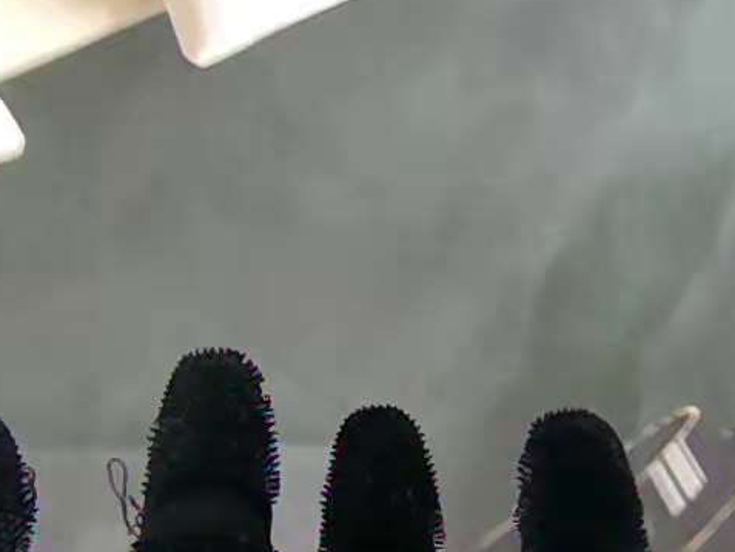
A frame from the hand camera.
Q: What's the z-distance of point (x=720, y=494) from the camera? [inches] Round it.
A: Looks like 31 in.
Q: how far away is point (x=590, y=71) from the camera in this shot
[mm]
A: It's roughly 735 mm from the lens.
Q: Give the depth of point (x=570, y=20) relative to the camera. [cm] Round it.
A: I'd estimate 72 cm.
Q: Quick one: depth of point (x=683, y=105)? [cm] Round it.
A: 78 cm.
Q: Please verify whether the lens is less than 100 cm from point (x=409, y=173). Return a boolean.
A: true
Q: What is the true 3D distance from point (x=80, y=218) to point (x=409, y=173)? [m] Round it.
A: Close to 0.25 m.
